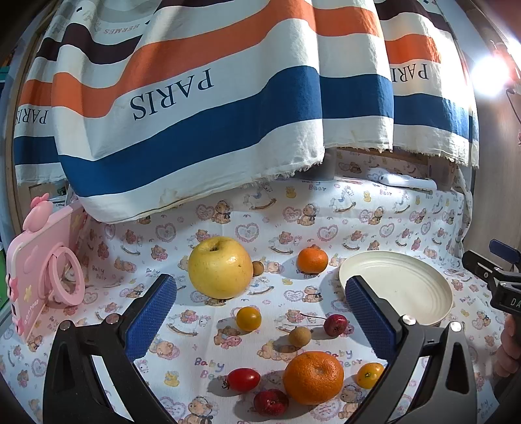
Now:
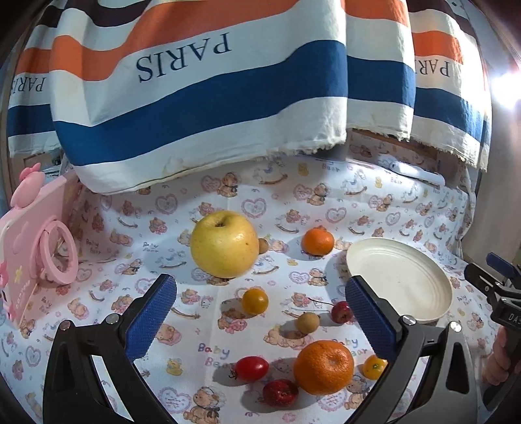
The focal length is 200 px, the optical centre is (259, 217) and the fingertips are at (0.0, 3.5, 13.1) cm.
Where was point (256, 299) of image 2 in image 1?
[249, 316]
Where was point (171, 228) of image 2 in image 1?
[171, 255]
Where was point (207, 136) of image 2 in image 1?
[197, 168]
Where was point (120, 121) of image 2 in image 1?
[119, 156]
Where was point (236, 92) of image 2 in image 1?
[220, 125]
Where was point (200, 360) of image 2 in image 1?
[196, 373]
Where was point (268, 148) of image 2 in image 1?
[251, 175]
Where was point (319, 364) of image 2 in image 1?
[305, 373]
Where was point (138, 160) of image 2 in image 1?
[137, 192]
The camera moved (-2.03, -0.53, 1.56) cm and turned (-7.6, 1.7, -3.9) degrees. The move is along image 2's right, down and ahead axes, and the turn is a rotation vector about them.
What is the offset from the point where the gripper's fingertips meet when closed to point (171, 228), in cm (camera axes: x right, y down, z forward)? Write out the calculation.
In image 1: (171, 255)
Lens distortion: small
Without the rotation = (171, 255) rotated by (7.6, -1.7, 3.9) degrees = (164, 222)
Disparity in x = 164 − 171 = -7 px, too small to triangulate
Depth ≈ 29.4 cm
Right of the camera ≈ -13.9 cm
Down from the camera ≈ 1.7 cm
From the fingertips = (right, down, depth) − fingertips = (-13.9, 1.7, 29.4) − (0.0, 3.5, 13.1) = (-13.9, -1.8, 16.3) cm
Between the fingers? no
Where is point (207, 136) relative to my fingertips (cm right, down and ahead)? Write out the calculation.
In image 1: (197, 168)
Lens distortion: too large to triangulate
Depth ≈ 20.5 cm
Right of the camera ≈ -5.8 cm
Down from the camera ≈ -9.0 cm
From the fingertips = (right, down, depth) − fingertips = (-5.8, -9.0, 20.5) − (0.0, 3.5, 13.1) = (-5.8, -12.5, 7.4) cm
Between the fingers? no
